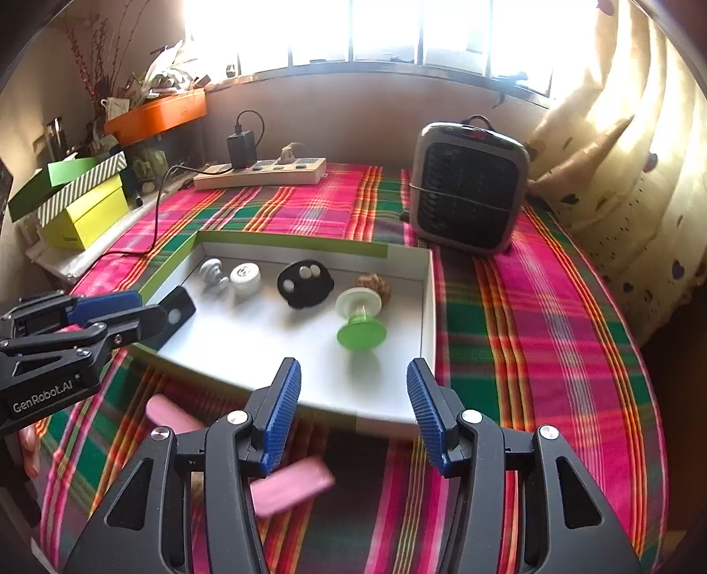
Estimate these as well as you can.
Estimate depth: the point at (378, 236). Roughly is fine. I'd say 12 inches.
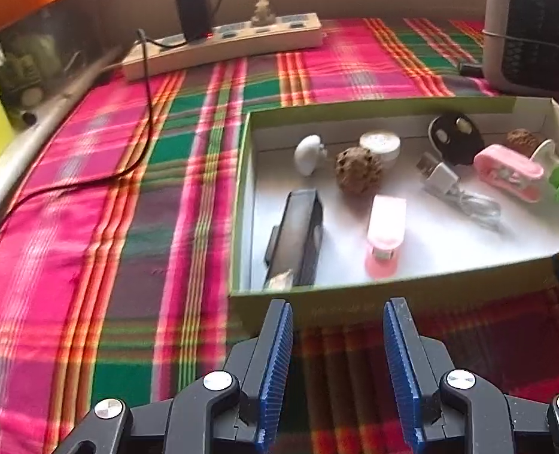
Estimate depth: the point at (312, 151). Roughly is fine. I'd say 9 inches.
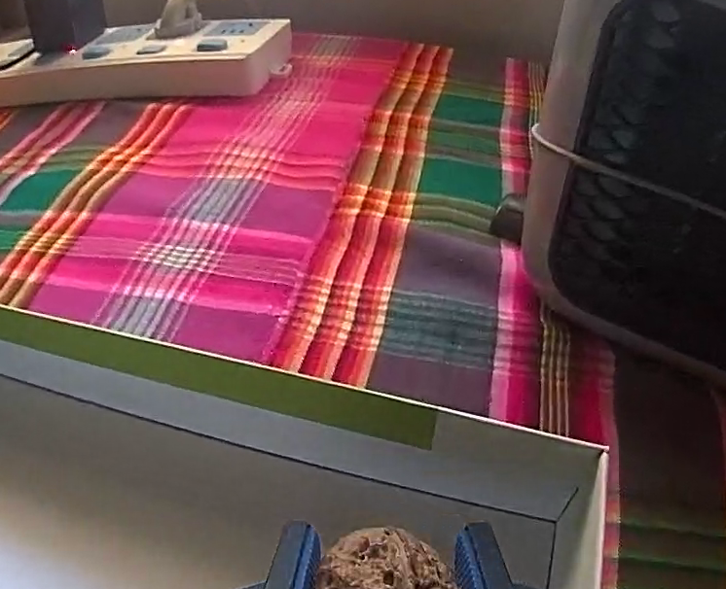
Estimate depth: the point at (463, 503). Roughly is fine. I'd say 6 inches.
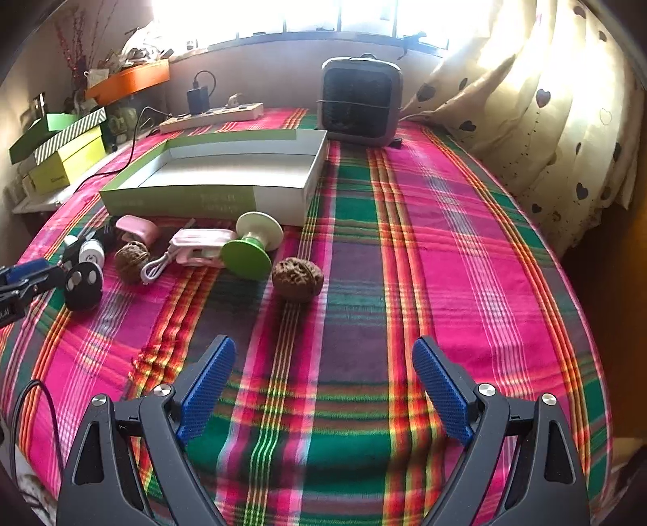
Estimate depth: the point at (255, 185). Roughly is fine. I'd say 7 inches.
